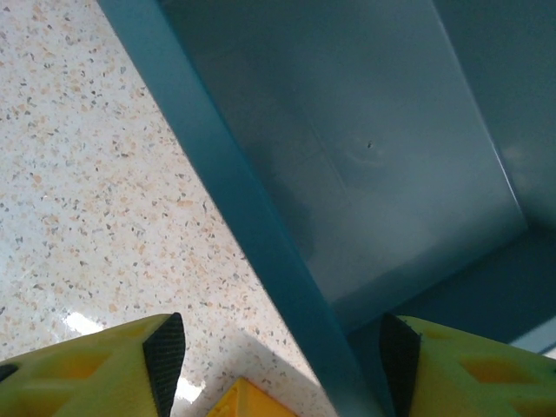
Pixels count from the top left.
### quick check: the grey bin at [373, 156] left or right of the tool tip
right

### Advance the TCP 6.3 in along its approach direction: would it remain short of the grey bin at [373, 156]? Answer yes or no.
No

